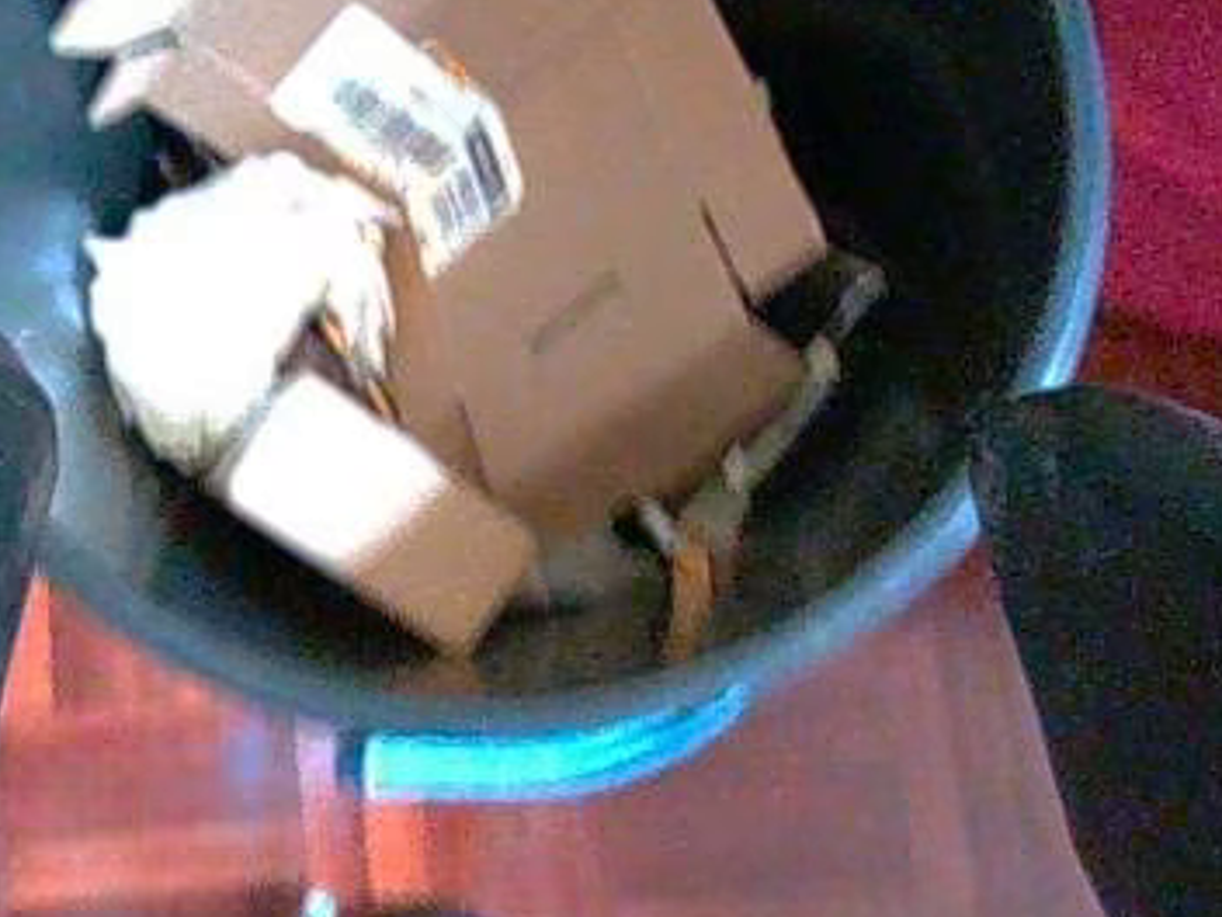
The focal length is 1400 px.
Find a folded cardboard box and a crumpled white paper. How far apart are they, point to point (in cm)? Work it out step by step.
Folded cardboard box: at (515, 199), depth ~ 44.6 cm
Crumpled white paper: at (206, 300), depth ~ 47.5 cm
Difference across the image ~ 10.9 cm
Depth difference = 47.5 - 44.6 = 2.9 cm
Total distance = sqrt(difference across the image**2 + depth difference**2) = sqrt(10.9**2 + 2.9**2) = 11.3 cm
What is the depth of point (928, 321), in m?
0.375
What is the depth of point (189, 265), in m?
0.476
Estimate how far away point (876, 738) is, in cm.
57.1
